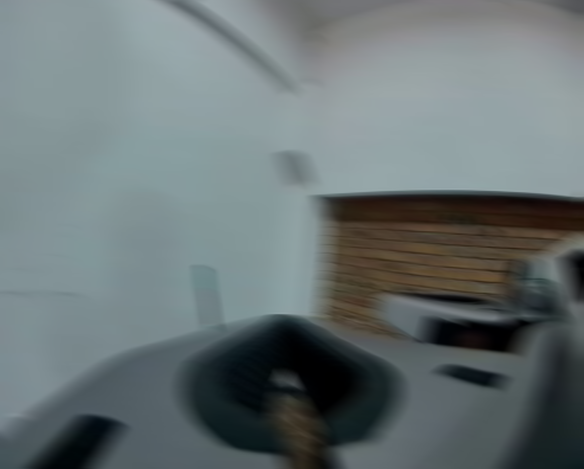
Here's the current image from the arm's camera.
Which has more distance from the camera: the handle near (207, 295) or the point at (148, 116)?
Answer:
The handle near (207, 295).
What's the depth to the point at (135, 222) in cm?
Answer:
44.3 cm.
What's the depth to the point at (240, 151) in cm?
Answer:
75.6 cm.
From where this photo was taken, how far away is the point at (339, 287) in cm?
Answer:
107.2 cm.
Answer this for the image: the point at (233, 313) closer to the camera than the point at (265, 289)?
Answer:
Yes.
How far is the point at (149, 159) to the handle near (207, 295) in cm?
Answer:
55.4 cm.
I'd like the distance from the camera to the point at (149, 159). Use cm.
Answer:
45.5 cm.
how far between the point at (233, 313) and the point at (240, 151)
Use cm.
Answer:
75.9 cm.
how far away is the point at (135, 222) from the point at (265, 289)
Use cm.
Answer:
70.1 cm.
